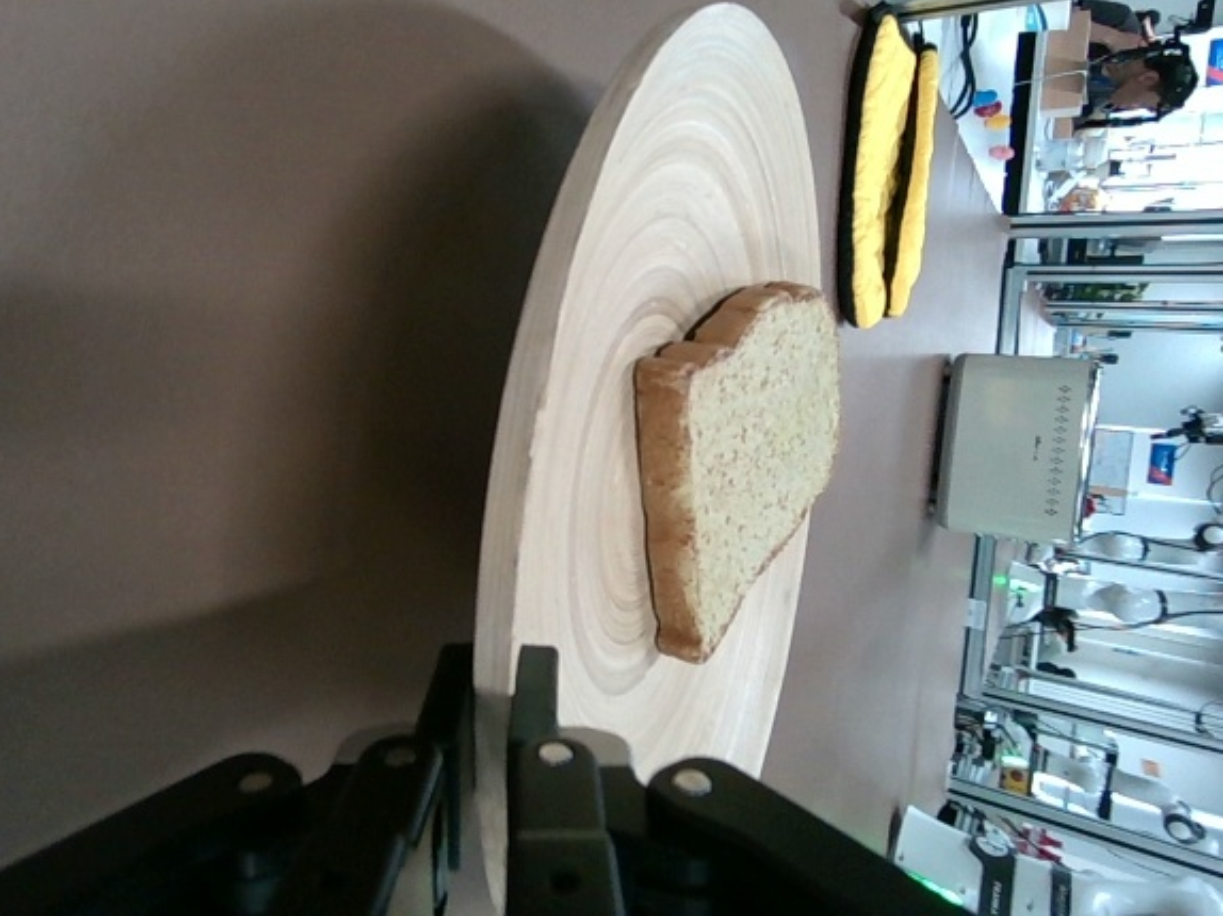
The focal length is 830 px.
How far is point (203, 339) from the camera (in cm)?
18.0
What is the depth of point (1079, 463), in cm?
102.9
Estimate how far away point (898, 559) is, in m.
0.956
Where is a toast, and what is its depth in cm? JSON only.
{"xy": [744, 454], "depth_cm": 30.2}
